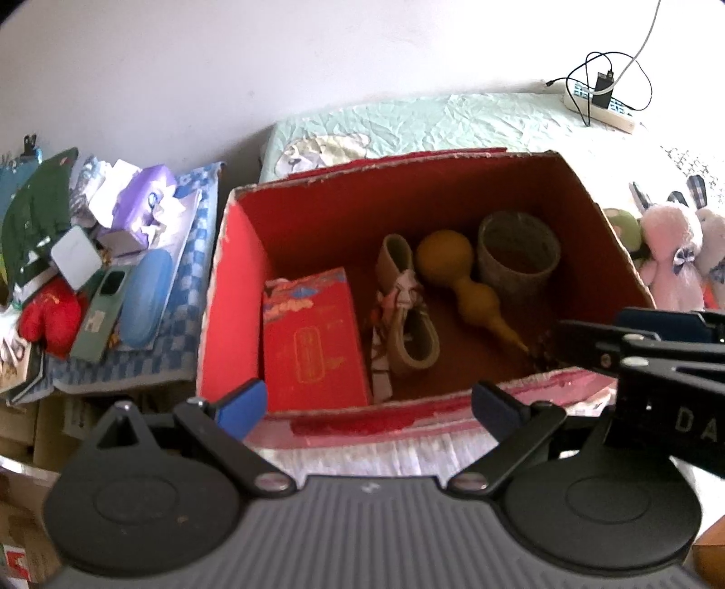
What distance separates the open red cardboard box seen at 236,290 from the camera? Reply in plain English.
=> Relative to the camera, the open red cardboard box seen at 236,290 sits at a depth of 0.25 meters.
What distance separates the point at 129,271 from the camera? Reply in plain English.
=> Relative to the camera, the point at 129,271 sits at a depth of 0.41 meters.
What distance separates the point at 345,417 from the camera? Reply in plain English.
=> Relative to the camera, the point at 345,417 sits at a depth of 0.16 meters.
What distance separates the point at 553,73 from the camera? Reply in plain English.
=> Relative to the camera, the point at 553,73 sits at a depth of 0.51 meters.
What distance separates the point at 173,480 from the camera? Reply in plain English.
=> Relative to the camera, the point at 173,480 sits at a depth of 0.05 meters.
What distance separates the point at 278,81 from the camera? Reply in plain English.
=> Relative to the camera, the point at 278,81 sits at a depth of 0.51 meters.
